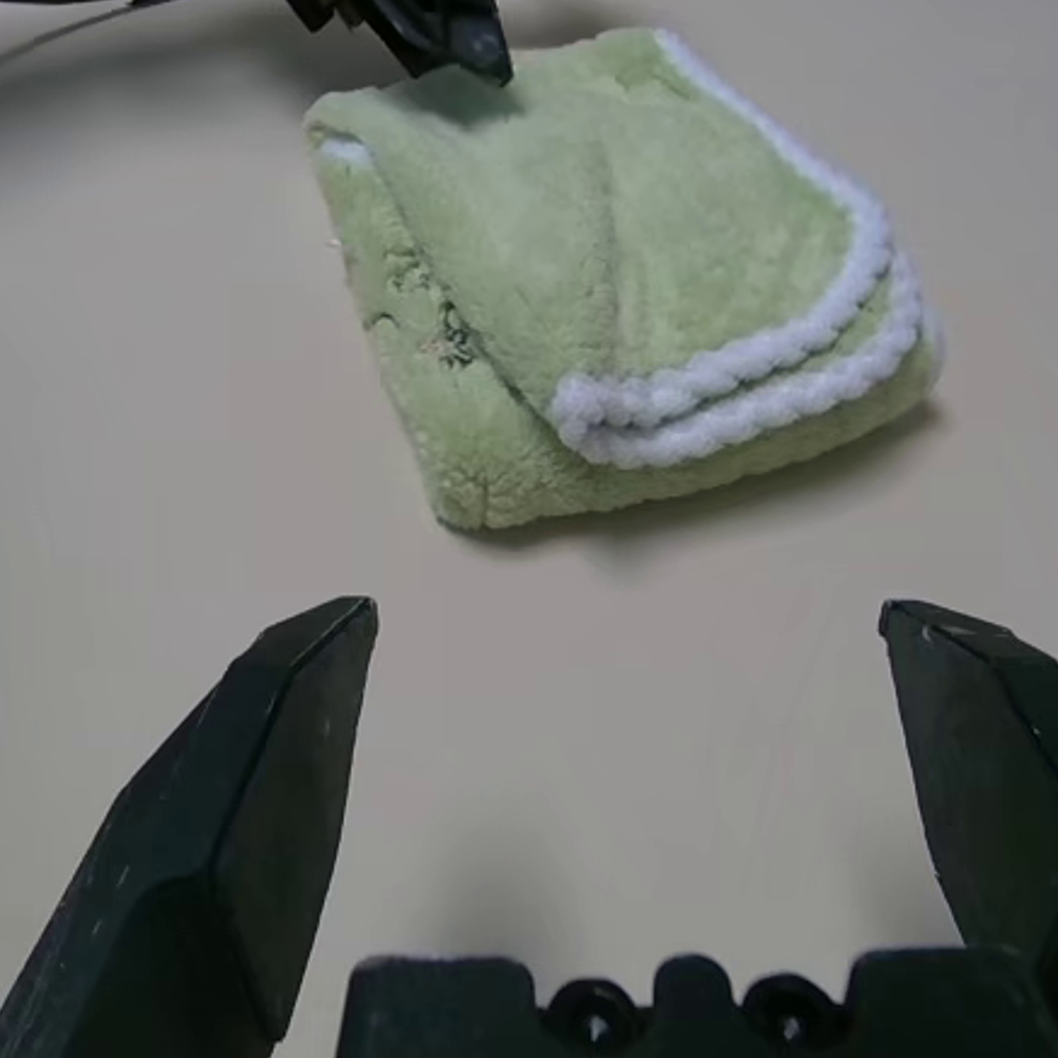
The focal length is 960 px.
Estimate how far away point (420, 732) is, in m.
0.194
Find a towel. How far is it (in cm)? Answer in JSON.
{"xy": [625, 299], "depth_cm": 22.5}
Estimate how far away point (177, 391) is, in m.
0.246
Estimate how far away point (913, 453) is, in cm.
25.1
